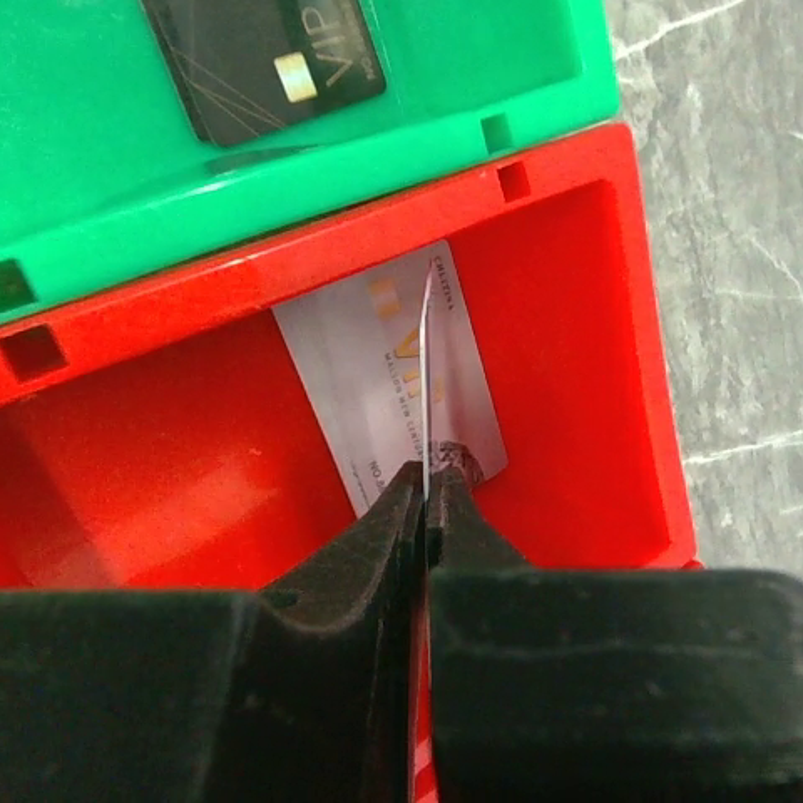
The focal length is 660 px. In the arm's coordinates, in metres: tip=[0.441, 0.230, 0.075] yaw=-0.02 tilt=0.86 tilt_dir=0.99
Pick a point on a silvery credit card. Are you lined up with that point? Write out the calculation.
Silvery credit card: at (363, 393)
Going straight down, the gripper lands at: (340, 419)
Offset right in the picture ≈ 0.008 m
Offset up in the picture ≈ 0.007 m
Picture right, in the arm's axes = (cos(yaw), sin(yaw)) = (cos(-0.02), sin(-0.02)) = (1.000, -0.020)
Picture up, in the arm's axes = (-sin(yaw), cos(yaw)) = (0.020, 1.000)
Move = offset right * picture right + offset up * picture up = 0.008 * (1.000, -0.020) + 0.007 * (0.020, 1.000) = (0.008, 0.007) m
Goal = tip + move = (0.441, 0.230) + (0.008, 0.007) = (0.449, 0.237) m
Length of the move = sqrt(0.008^2 + 0.007^2) = 0.011 m
Lined up (within 0.02 m)? 0.011 < 0.02, so yes
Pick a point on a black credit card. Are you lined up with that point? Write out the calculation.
Black credit card: at (265, 64)
Going straight down, the gripper lands at: (340, 419)
Offset right in the picture ≈ -0.019 m
Offset up in the picture ≈ 0.098 m
Picture right, in the arm's axes = (cos(yaw), sin(yaw)) = (cos(-0.02), sin(-0.02)) = (1.000, -0.020)
Picture up, in the arm's axes = (-sin(yaw), cos(yaw)) = (0.020, 1.000)
Move = offset right * picture right + offset up * picture up = -0.019 * (1.000, -0.020) + 0.098 * (0.020, 1.000) = (-0.017, 0.098) m
Goal = tip + move = (0.441, 0.230) + (-0.017, 0.098) = (0.424, 0.328) m
Length of the move = sqrt((-0.017)^2 + 0.098^2) = 0.099 m
Lined up (within 0.02 m)? 0.099 >= 0.02, so no
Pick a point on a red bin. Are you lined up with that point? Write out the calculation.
Red bin: at (129, 454)
Going straight down, the gripper lands at: (340, 419)
Offset right in the picture ≈ -0.059 m
Offset up in the picture ≈ -0.003 m
Picture right, in the arm's axes = (cos(yaw), sin(yaw)) = (cos(-0.02), sin(-0.02)) = (1.000, -0.020)
Picture up, in the arm's axes = (-sin(yaw), cos(yaw)) = (0.020, 1.000)
Move = offset right * picture right + offset up * picture up = -0.059 * (1.000, -0.020) + (-0.003) * (0.020, 1.000) = (-0.059, -0.002) m
Goal = tip + move = (0.441, 0.230) + (-0.059, -0.002) = (0.382, 0.228) m
Length of the move = sqrt((-0.059)^2 + (-0.002)^2) = 0.059 m
Lined up (within 0.02 m)? 0.059 >= 0.02, so no
